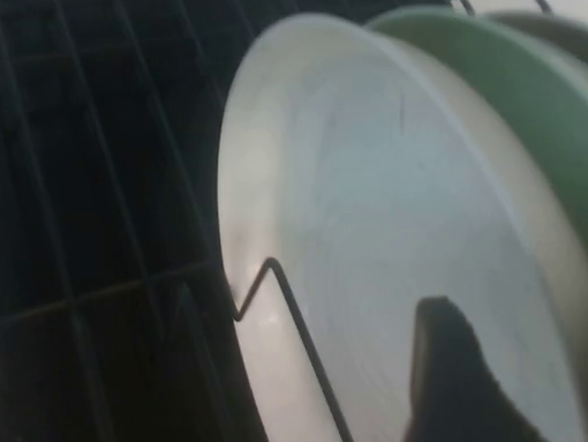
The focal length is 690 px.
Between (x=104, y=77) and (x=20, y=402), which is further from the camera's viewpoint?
(x=104, y=77)

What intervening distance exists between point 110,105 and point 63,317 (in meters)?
0.110

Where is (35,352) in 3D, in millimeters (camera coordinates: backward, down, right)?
(-280, 52, -103)

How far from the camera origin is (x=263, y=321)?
0.278m

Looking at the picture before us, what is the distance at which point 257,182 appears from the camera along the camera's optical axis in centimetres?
25.8

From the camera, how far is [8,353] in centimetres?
27.8

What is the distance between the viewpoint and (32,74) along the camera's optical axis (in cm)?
34.3

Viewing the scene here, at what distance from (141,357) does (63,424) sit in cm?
3.8

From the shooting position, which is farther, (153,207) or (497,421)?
(153,207)

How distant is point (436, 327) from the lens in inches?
3.95

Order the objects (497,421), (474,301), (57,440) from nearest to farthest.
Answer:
(497,421) < (474,301) < (57,440)

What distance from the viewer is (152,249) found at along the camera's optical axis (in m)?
0.307

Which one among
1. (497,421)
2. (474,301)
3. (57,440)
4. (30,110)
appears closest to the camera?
(497,421)

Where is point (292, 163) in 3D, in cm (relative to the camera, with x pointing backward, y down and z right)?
(-23.6, -2.0, -0.1)

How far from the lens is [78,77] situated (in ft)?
1.130

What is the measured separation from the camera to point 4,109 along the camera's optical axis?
332 millimetres

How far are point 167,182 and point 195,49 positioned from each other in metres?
0.086

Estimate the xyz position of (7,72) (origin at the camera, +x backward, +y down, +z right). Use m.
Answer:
(-0.340, -0.073, -0.140)

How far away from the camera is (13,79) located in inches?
13.30

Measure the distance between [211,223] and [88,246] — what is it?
0.180 ft

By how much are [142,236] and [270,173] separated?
0.283 feet

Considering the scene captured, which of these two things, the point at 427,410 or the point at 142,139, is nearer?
the point at 427,410

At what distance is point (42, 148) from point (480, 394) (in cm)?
28.3
